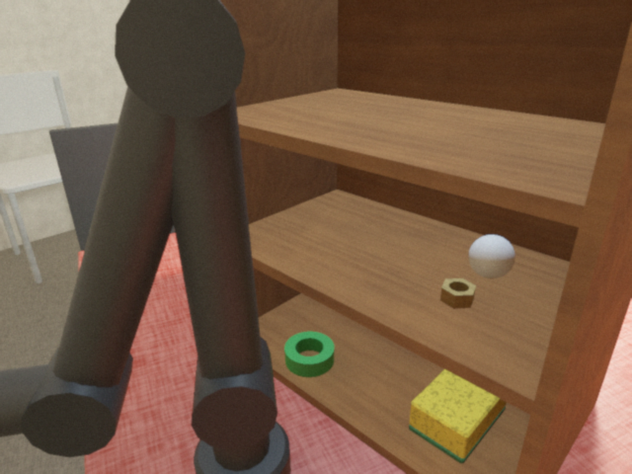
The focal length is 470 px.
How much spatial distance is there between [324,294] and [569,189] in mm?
217

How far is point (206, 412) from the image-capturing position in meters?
0.34

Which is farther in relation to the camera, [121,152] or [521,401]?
[521,401]

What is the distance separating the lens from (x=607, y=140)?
0.728ft

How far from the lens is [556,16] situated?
396 mm

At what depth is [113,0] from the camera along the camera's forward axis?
240.6cm

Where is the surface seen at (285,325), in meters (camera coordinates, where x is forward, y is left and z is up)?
(0.593, 0.038, -0.112)

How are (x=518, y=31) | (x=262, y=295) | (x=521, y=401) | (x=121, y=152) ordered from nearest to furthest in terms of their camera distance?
(x=121, y=152)
(x=521, y=401)
(x=518, y=31)
(x=262, y=295)

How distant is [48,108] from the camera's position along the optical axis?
2.27m

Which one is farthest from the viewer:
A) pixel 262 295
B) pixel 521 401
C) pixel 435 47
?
pixel 262 295

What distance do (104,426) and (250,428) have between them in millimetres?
105

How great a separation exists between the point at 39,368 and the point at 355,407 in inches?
11.17

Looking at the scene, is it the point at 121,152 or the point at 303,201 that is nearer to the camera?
the point at 121,152

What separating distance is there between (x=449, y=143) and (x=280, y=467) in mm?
293

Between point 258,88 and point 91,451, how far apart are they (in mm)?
367

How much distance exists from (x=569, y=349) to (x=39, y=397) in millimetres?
343

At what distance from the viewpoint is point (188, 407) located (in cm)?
49.0

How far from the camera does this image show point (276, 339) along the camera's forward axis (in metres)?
0.57

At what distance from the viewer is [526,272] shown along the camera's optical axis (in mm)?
441

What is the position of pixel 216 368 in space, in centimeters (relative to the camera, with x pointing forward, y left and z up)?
(33.5, 7.1, -9.4)

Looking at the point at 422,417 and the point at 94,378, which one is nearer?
the point at 94,378

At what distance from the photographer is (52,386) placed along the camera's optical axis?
0.33m

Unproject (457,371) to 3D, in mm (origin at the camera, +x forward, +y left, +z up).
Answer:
(335, -101, -96)
